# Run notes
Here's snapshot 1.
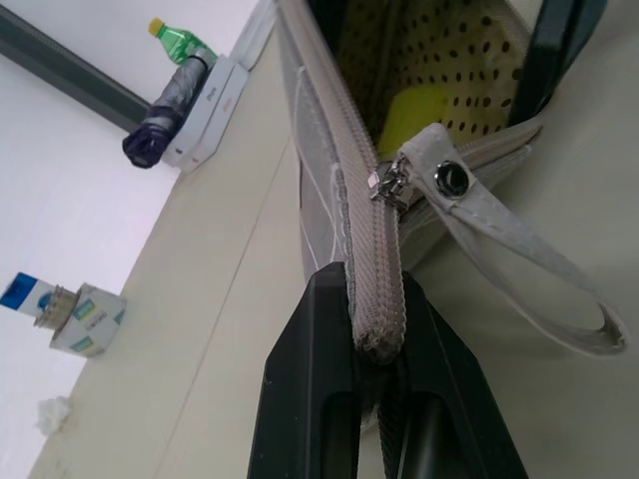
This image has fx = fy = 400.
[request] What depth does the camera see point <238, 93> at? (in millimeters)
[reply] It's 616 millimetres away.
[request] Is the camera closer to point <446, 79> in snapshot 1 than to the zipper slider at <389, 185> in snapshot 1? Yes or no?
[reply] no
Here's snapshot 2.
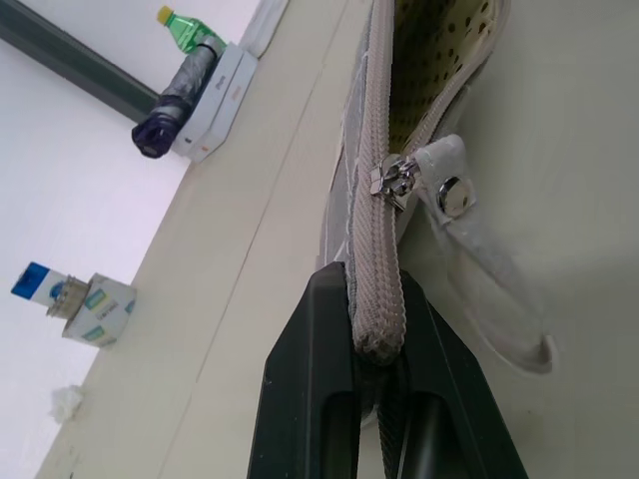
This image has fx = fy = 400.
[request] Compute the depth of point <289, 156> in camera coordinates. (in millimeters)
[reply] Its depth is about 341 millimetres.
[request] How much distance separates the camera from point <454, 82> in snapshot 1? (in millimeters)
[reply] Point <454, 82> in snapshot 1 sits about 154 millimetres away.
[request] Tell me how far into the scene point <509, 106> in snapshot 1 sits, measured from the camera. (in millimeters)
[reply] Depth: 132 millimetres.
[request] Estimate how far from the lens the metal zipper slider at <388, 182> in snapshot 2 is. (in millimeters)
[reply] It's about 72 millimetres away.
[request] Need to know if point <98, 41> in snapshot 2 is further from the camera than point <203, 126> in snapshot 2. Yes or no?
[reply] yes
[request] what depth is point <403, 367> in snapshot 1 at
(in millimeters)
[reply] I'd estimate 61 millimetres.
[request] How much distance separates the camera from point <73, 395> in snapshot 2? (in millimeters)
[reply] Approximately 503 millimetres.
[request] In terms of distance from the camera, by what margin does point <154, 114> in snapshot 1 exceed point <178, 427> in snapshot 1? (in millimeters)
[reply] By about 289 millimetres.
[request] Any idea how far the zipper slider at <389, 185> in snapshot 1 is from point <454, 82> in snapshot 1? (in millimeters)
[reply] The distance is about 108 millimetres.
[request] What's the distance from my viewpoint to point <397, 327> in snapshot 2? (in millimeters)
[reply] 63 millimetres or so.
